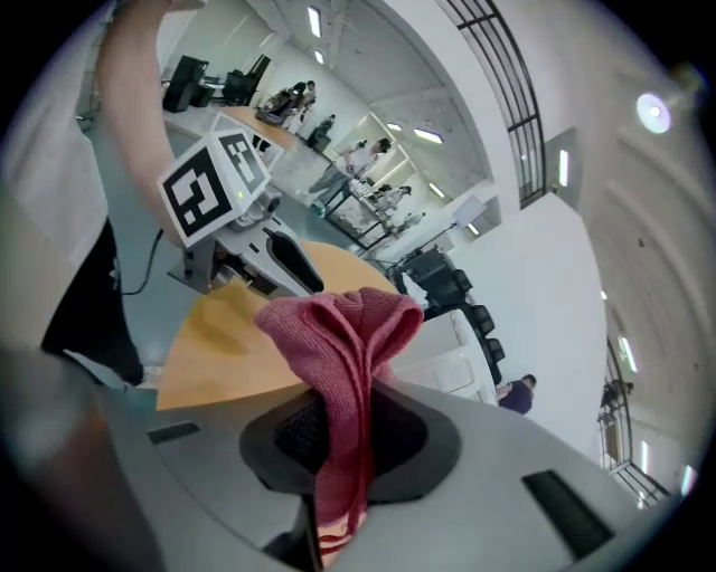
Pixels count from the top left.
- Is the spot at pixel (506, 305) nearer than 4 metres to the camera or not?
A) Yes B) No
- A
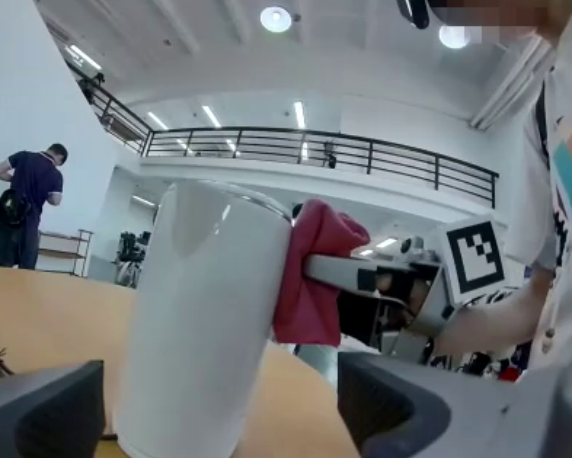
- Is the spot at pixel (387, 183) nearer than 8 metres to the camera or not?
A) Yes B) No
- A
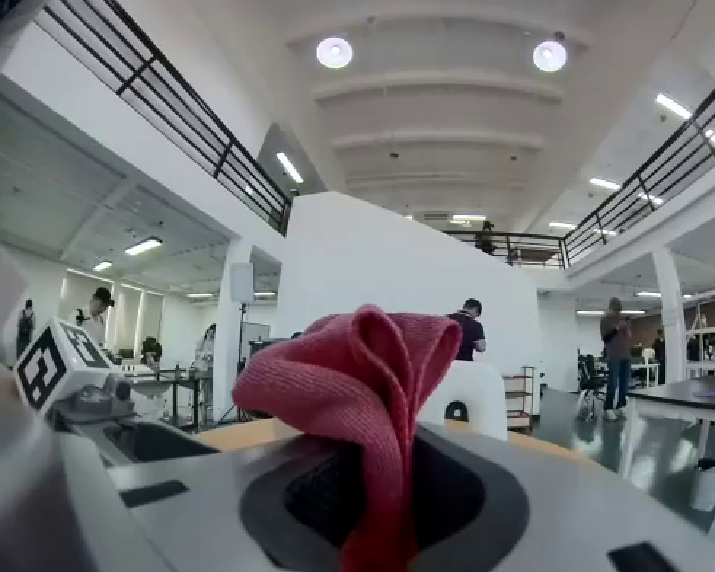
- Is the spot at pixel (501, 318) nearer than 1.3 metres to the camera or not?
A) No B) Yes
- A
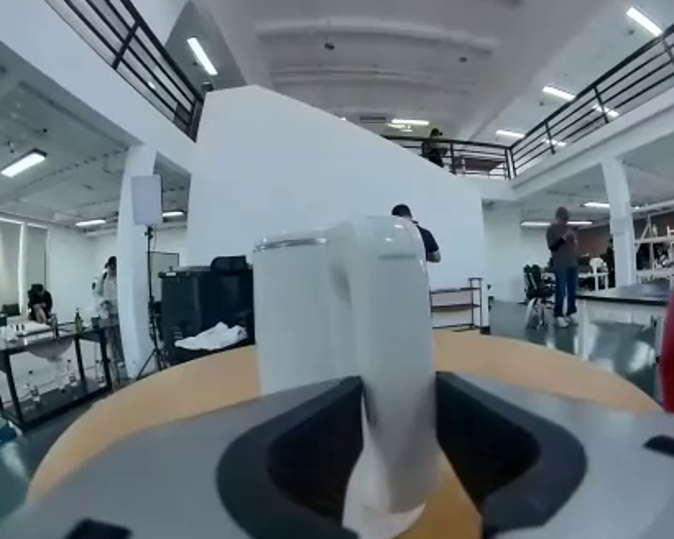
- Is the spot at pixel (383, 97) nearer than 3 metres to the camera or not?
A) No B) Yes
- A
